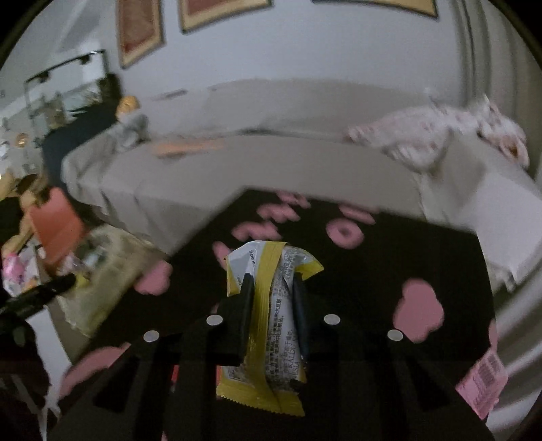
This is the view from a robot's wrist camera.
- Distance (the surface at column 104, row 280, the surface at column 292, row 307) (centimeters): 35.2
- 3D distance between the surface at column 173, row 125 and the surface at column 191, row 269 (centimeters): 125.3
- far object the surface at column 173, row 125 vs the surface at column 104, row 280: surface at column 173, row 125
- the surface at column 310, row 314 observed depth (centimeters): 8.4
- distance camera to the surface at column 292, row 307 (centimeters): 10.0
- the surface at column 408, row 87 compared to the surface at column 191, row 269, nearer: surface at column 191, row 269
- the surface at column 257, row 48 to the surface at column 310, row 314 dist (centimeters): 135.9
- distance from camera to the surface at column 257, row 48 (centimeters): 89.1
